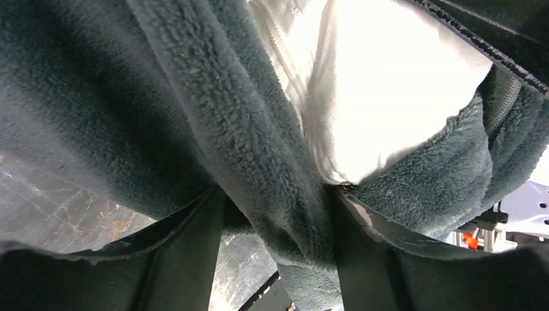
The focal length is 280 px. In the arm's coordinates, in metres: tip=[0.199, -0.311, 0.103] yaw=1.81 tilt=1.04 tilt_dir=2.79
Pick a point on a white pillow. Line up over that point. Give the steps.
White pillow: pixel (388, 84)
Going straight down, the gripper lands at: (275, 191)
Gap right in the image ≈ 0.036 m
Gap up in the image ≈ 0.054 m
Image right, in the arm's axes = (cos(yaw), sin(yaw)) = (cos(1.81), sin(1.81)) = (-0.237, 0.972)
Image up, in the arm's axes = (-sin(yaw), cos(yaw)) = (-0.972, -0.237)
Move = gap right · image right + gap up · image up = 0.036 · (-0.237, 0.972) + 0.054 · (-0.972, -0.237) = (-0.061, 0.022) m
Goal = tip + move = (0.199, -0.311) + (-0.061, 0.022) = (0.138, -0.289) m
Distance to move = √((-0.061)² + 0.022²) = 0.065 m
Lined up to begin with (within 0.02 m)? 0.065 ≥ 0.02, so no
